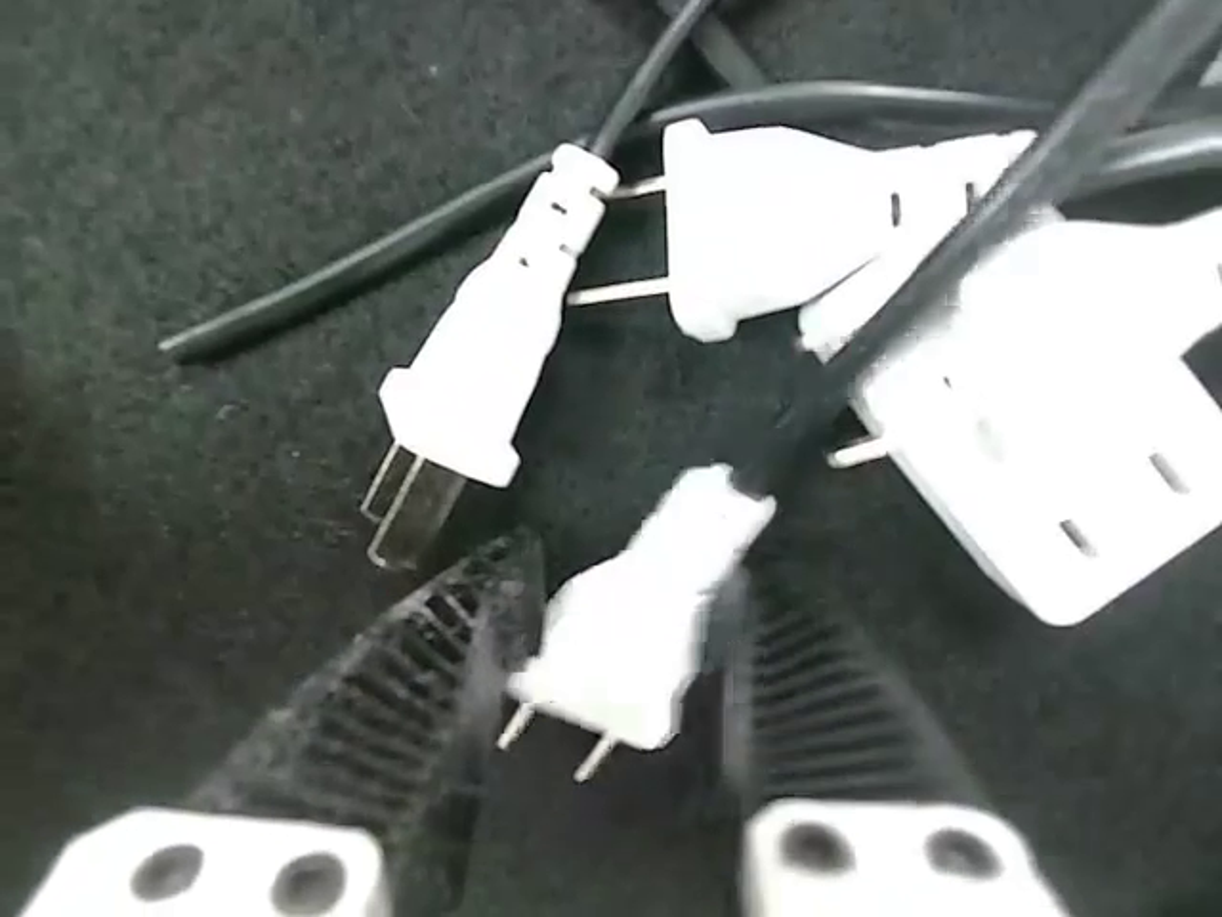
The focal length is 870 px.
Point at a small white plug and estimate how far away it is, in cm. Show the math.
Location: (621, 652)
Endpoints: (564, 583), (703, 646)
Size in pixels = sqrt((703 - 564)**2 + (646 - 583)**2) = 153 px
Physical size ~ 2.0 cm
Depth = focal length * physical size / size in pixels = 870 * 2.0 / 153 = 11.4 cm
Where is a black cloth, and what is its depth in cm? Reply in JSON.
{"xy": [193, 155], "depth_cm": 10.6}
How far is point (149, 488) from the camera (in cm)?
11.6
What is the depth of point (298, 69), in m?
0.103
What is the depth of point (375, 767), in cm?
8.6
